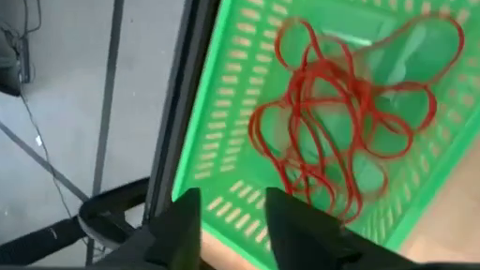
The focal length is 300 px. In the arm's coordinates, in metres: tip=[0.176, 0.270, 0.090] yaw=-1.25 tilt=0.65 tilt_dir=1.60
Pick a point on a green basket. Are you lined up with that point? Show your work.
Green basket: at (354, 7)
Going straight down, the gripper lands at: (317, 159)
Error right in the picture ~ 0.015 m
Error up in the picture ~ 0.081 m
Picture right, in the arm's axes = (cos(yaw), sin(yaw)) = (cos(-1.25), sin(-1.25)) = (0.315, -0.949)
Picture up, in the arm's axes = (-sin(yaw), cos(yaw)) = (0.949, 0.315)
Move = error right * picture right + error up * picture up = 0.015 * (0.315, -0.949) + 0.081 * (0.949, 0.315) = (0.082, 0.011) m
New position = tip + move = (0.176, 0.270) + (0.082, 0.011) = (0.258, 0.281) m
Length of the move = sqrt(0.082**2 + 0.011**2) = 0.083 m
Lined up (within 0.02 m)? 0.083 >= 0.02, so no
